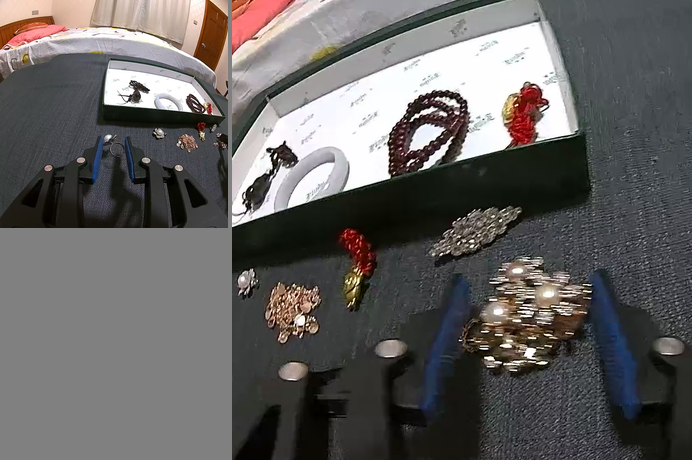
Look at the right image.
Can you tell how far the box @ (392, 214) is from the camera, in inches? 6.6 in
Find the depth of the spot at pixel (609, 2). Answer in inches. 10.2 in
what is distance between the box @ (392, 214) and the crystal brooch @ (476, 237)
Answer in inches. 1.8 in
Find the distance between the spot at pixel (589, 375) and the camera. Answer in inches. 4.2 in
